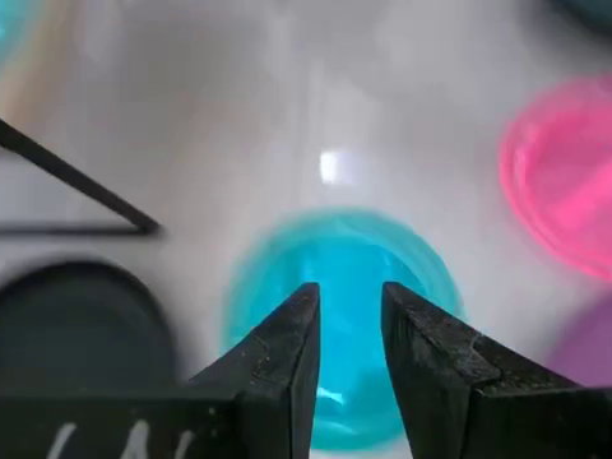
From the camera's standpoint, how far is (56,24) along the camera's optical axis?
0.433m

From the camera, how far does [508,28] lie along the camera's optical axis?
343 mm

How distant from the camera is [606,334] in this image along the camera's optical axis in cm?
24.0

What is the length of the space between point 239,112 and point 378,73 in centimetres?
12.2

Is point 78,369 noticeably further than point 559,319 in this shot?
Yes

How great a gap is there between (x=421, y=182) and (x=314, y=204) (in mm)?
81

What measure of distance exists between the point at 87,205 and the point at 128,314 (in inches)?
4.26

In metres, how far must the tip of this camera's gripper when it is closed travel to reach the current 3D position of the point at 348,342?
0.170

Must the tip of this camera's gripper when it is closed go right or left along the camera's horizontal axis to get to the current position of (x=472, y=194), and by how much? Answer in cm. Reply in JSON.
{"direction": "right", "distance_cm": 10.7}

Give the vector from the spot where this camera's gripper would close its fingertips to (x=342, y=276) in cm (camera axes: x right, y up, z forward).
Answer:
(1.3, -1.2, 17.8)

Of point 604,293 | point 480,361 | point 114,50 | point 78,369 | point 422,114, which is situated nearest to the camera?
point 480,361

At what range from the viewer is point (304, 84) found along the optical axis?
354 millimetres

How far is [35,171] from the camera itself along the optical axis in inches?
14.40

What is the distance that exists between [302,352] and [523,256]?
249 mm

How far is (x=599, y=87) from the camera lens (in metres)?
0.306

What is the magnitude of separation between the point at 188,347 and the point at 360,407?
0.123 metres

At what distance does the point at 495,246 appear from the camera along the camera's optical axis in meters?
0.278

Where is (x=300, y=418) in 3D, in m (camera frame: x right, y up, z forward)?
(-0.001, -0.032, 0.069)

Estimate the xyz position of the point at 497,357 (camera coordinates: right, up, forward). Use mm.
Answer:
(30, -20, 63)

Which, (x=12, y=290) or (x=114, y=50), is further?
(x=114, y=50)

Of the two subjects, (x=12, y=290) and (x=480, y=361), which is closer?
(x=480, y=361)

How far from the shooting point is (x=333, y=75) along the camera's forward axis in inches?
13.91

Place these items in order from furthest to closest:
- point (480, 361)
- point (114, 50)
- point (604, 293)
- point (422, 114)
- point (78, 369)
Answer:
point (114, 50), point (422, 114), point (78, 369), point (604, 293), point (480, 361)

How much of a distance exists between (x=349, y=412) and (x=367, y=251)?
0.106m

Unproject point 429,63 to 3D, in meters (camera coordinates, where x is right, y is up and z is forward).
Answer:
(0.103, 0.139, 0.343)

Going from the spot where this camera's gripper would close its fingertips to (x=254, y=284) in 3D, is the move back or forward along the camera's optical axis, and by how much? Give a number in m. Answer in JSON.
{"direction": "forward", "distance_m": 0.183}

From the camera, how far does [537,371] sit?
59mm
